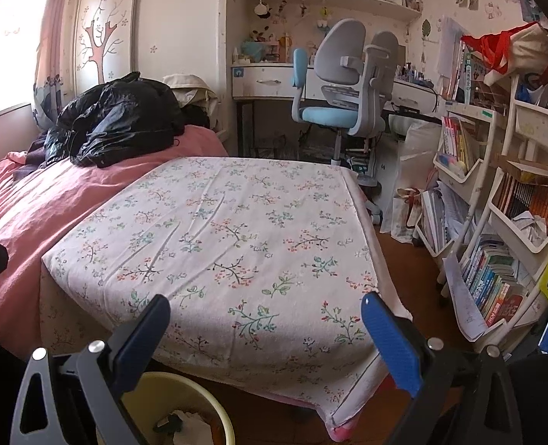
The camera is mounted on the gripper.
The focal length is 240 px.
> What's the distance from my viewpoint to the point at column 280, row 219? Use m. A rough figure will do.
0.37 meters
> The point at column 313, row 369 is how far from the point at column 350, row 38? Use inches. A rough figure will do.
40 inches
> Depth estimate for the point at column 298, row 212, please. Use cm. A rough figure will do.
39 centimeters
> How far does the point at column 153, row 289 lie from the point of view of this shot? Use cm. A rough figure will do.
22 centimeters
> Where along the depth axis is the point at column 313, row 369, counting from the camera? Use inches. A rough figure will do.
8 inches
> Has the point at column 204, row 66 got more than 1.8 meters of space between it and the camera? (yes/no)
no
